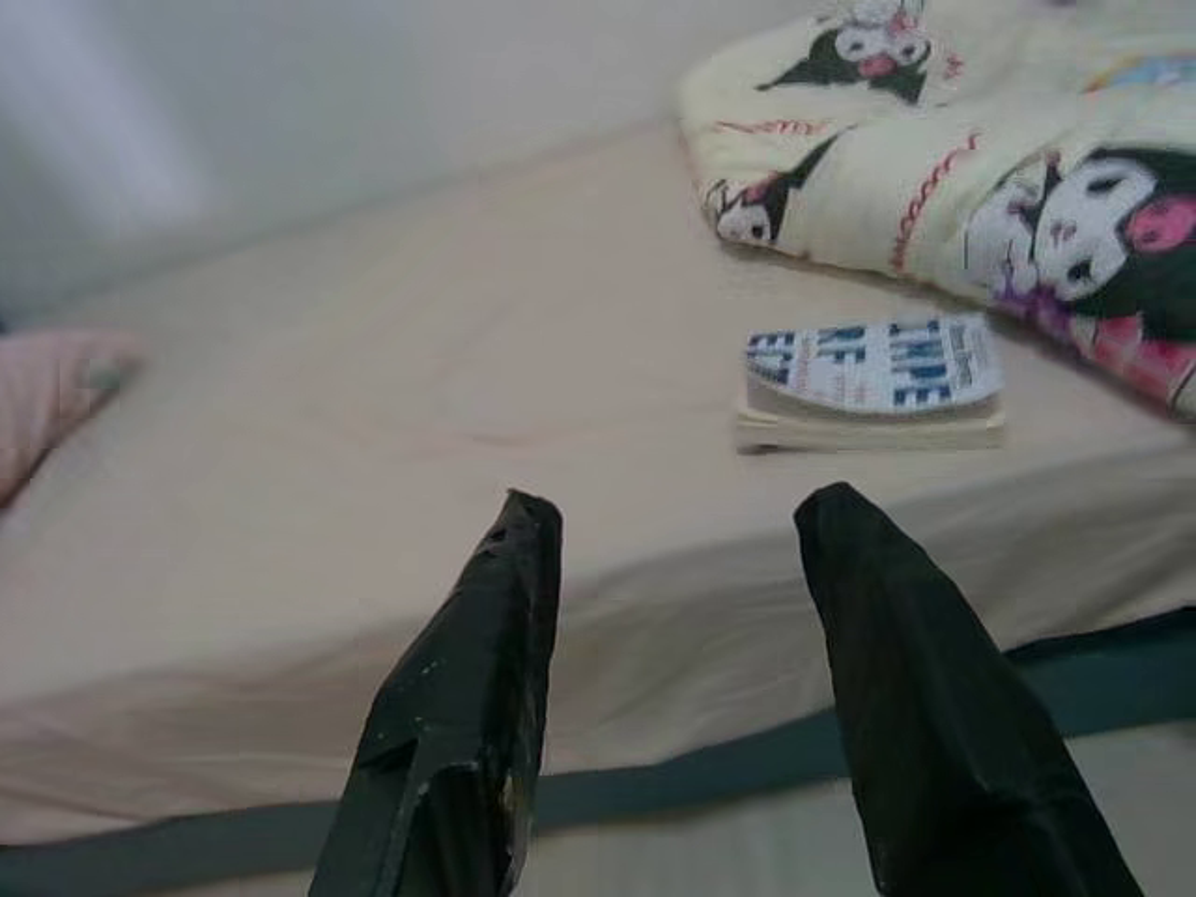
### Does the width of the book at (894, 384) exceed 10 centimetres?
yes

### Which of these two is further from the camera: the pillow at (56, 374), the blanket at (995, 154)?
pillow

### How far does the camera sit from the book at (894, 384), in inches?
23.9

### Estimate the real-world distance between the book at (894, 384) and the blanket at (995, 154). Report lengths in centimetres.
20.5

